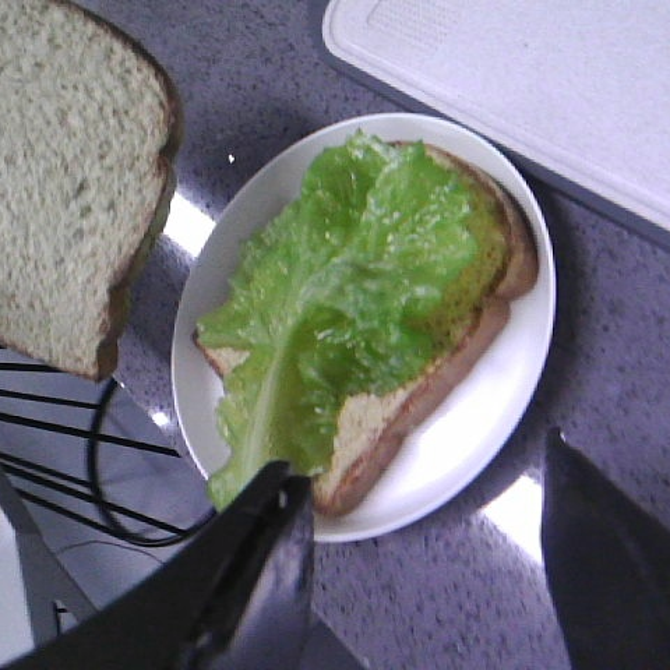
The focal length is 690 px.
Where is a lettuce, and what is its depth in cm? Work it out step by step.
Location: (352, 289)
Endpoints: (224, 439), (451, 170)
Apparent span = sqrt((451 - 224)^2 + (439 - 170)^2) = 352 px
Actual span: about 14.0 cm
Depth = focal length * actual span / apparent span = 690 * 14.0 / 352 = 27.4 cm
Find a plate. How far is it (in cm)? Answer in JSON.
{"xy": [451, 447], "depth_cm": 26.2}
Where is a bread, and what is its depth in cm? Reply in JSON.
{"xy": [73, 110], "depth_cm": 26.4}
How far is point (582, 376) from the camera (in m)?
0.254
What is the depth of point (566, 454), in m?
0.110
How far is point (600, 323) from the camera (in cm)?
25.6
